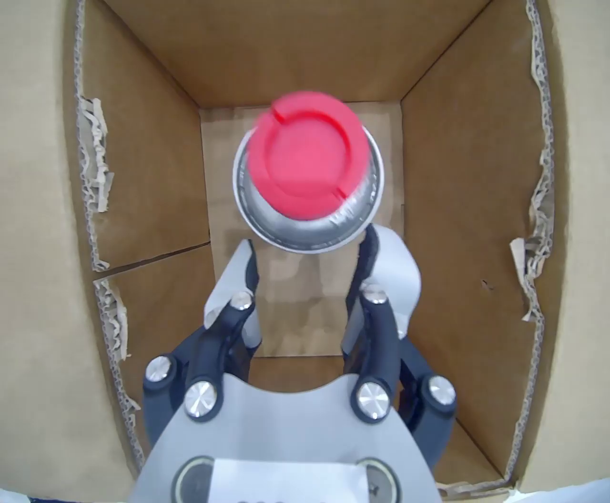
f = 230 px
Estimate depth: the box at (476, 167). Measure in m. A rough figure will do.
0.15
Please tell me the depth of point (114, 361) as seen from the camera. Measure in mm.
117
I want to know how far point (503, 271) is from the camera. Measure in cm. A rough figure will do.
13
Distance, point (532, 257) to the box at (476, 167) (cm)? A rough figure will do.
7
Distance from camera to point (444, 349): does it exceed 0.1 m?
Yes
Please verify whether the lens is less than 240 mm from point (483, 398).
Yes
